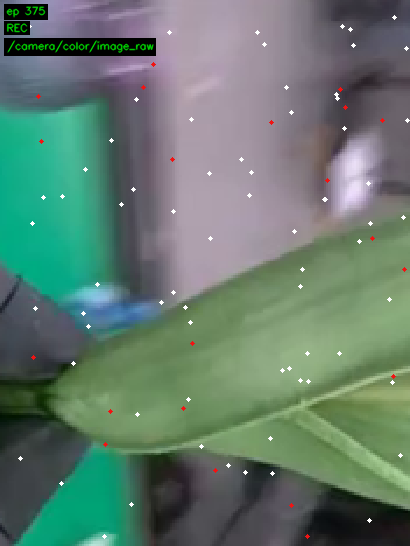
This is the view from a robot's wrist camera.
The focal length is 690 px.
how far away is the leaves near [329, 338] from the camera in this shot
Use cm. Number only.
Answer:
8.7
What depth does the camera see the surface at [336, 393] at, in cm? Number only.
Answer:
8.9
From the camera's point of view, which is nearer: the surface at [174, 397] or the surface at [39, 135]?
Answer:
surface at [174, 397]
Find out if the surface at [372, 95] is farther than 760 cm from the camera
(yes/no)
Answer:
no
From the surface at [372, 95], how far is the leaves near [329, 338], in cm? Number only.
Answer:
329.3
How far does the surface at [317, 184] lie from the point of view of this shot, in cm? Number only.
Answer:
328.1
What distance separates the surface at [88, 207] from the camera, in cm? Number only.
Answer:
48.4
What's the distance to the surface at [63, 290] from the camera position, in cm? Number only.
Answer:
47.9
